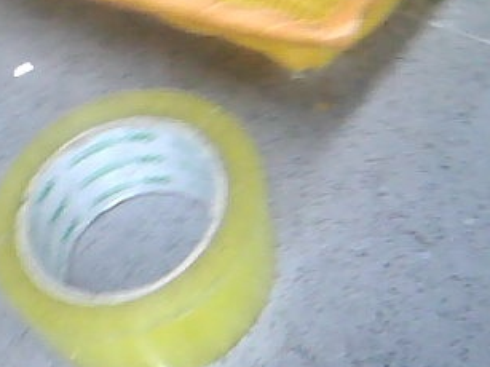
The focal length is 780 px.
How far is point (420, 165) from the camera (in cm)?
33.0
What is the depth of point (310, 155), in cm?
34.6
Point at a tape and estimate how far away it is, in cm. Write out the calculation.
Pixel: (130, 146)
Edge pixels: (41, 335), (243, 133)
Size in pixels = sqrt((243 - 41)**2 + (335 - 133)**2) = 286 px
Real size ~ 10.9 cm
Distance = focal length * real size / size in pixels = 780 * 10.9 / 286 = 29.7 cm
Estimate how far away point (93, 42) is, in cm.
41.1
